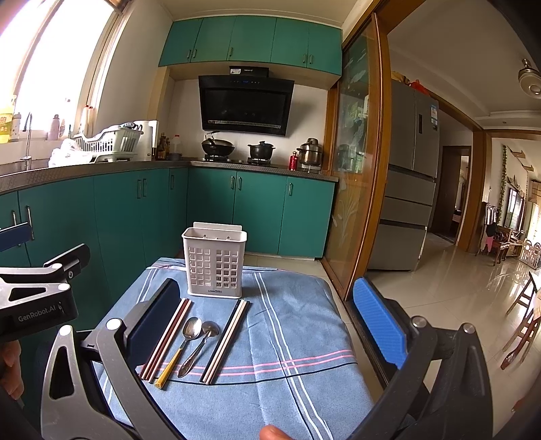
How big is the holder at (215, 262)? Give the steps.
Real size ≈ 18.1 cm
Edges: (210, 295), (215, 223)
Size in pixels = √((215 − 210)² + (295 − 223)²) = 72 px
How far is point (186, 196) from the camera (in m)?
1.704
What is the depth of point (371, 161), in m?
1.153
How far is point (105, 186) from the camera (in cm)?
66.9
